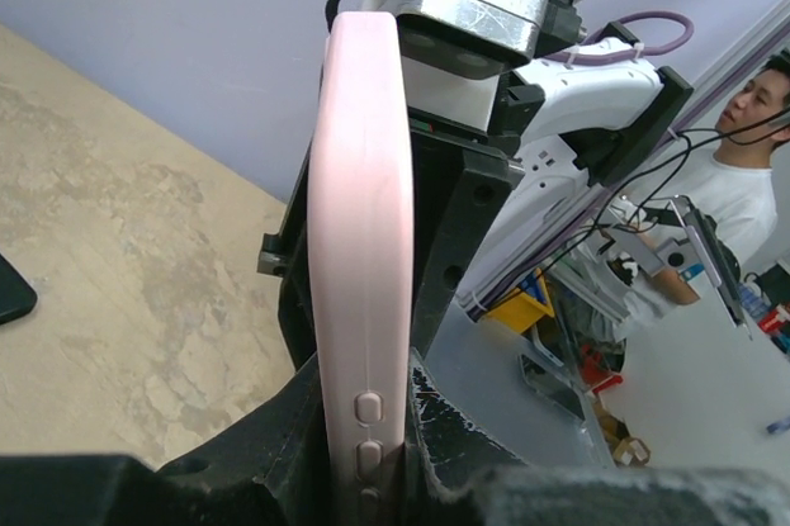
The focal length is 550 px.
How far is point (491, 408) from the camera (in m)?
0.751
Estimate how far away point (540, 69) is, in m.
0.362
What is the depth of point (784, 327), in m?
2.698
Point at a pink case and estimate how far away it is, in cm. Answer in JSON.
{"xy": [360, 219], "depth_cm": 6.2}
